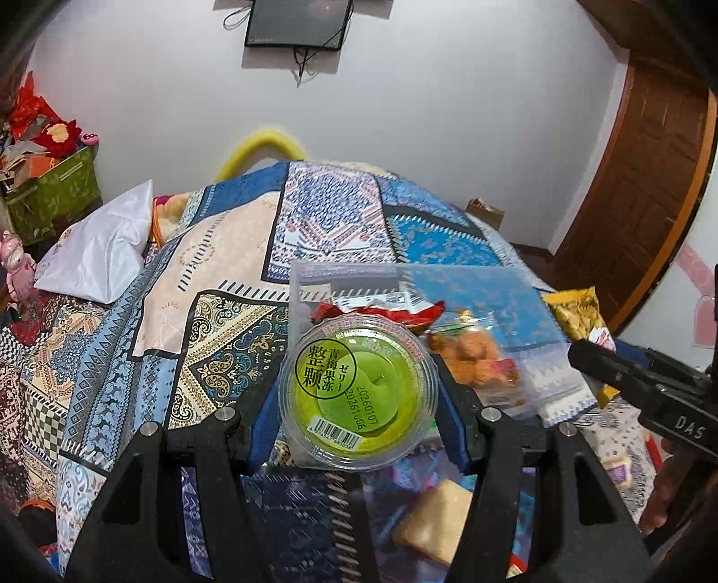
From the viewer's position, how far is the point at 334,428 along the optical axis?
86 mm

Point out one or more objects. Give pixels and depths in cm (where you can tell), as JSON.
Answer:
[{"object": "clear plastic box", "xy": [471, 287]}, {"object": "patterned patchwork bedspread", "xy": [225, 269], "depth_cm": 30.2}, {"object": "green jelly cup", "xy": [359, 395], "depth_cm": 8.7}, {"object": "tan biscuit pack", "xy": [431, 520], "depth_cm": 12.5}, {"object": "white pillow", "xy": [103, 242]}, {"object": "brown snack bag", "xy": [476, 359], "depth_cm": 20.6}]

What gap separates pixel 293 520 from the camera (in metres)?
0.142

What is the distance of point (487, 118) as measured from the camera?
112.7 cm

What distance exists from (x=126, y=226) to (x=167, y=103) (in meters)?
0.784

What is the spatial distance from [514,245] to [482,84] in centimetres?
119.3

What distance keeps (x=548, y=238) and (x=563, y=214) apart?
0.245 metres

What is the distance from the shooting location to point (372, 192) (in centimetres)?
46.3

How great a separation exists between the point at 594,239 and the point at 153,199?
2.397m

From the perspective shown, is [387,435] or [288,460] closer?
[387,435]

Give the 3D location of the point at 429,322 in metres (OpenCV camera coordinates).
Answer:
(0.056, 0.026, 0.217)

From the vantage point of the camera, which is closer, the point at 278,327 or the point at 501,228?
the point at 278,327

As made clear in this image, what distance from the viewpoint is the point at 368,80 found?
37.51 inches

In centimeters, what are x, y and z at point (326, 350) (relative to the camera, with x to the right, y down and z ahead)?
(-1.1, 2.1, 9.2)

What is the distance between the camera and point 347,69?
90.7 centimetres

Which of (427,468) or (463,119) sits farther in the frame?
(463,119)

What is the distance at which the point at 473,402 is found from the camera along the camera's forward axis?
0.261 ft

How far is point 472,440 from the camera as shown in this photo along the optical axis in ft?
0.214
